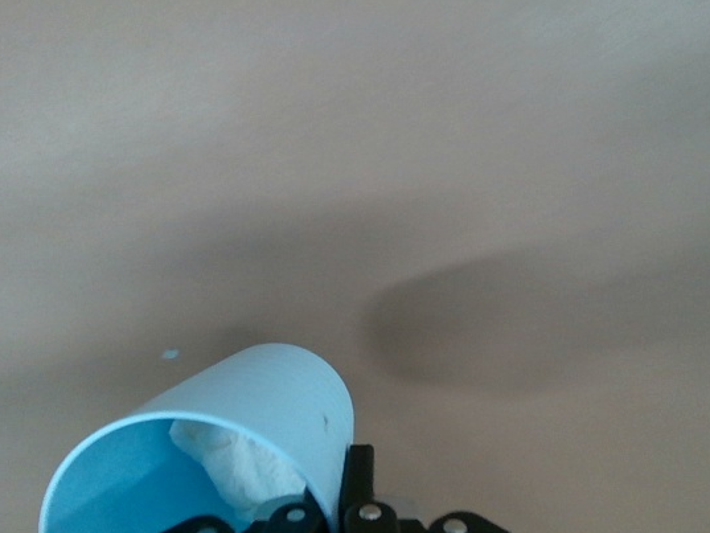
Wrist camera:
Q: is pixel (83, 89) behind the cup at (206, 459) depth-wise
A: Yes.
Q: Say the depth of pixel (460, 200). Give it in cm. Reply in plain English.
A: The camera is separated from pixel (460, 200) by 24 cm.
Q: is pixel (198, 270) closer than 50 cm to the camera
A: Yes.
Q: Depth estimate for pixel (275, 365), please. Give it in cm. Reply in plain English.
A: The range from the camera to pixel (275, 365) is 17 cm.
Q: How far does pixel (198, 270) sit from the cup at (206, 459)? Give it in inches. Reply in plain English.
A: Measured in 3D, the distance from the cup at (206, 459) to pixel (198, 270) is 5 in.
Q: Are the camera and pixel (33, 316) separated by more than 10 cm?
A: Yes.
